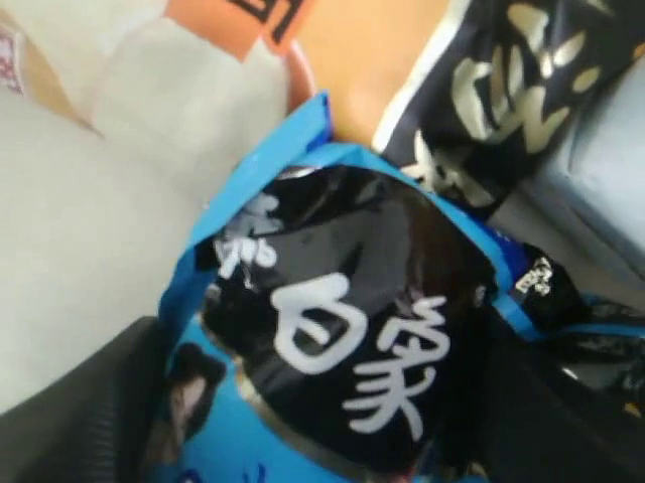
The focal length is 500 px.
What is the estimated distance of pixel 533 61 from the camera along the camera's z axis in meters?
0.081

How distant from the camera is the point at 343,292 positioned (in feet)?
0.258

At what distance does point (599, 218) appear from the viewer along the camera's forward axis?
0.097 m

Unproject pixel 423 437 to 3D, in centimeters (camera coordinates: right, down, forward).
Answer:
(1.8, 3.7, 8.5)

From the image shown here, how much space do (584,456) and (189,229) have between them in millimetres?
106

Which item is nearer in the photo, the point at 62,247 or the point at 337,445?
the point at 337,445

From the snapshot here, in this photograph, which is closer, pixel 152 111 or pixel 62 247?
pixel 152 111

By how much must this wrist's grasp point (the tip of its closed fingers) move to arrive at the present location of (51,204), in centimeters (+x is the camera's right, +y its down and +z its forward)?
(-7.3, -3.6, 1.7)

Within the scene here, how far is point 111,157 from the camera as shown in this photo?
0.135 metres

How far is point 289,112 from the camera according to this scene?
0.091m

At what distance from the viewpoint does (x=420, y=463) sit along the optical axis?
8.6 centimetres

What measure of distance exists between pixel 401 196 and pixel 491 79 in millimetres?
24

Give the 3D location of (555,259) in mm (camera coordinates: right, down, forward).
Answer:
(65, 11, 137)

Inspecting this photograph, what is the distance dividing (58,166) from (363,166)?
9.3cm

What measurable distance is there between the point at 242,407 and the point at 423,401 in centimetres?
3.0

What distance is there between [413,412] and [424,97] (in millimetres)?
53

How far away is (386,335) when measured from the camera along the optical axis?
0.080 meters

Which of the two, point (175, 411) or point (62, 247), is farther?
point (62, 247)

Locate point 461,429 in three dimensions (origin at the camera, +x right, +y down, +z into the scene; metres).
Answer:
(0.028, 0.041, 0.098)

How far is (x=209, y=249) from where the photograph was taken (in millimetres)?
89

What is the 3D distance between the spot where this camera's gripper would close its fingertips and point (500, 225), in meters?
0.060

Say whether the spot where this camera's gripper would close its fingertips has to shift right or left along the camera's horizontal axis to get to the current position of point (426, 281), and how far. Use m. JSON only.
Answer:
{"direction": "right", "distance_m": 0.018}

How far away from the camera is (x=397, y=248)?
0.080 meters

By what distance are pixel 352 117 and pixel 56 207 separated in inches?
3.69

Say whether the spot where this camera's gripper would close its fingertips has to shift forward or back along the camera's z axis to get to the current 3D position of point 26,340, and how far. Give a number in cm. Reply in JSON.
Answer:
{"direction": "forward", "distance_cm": 2.6}
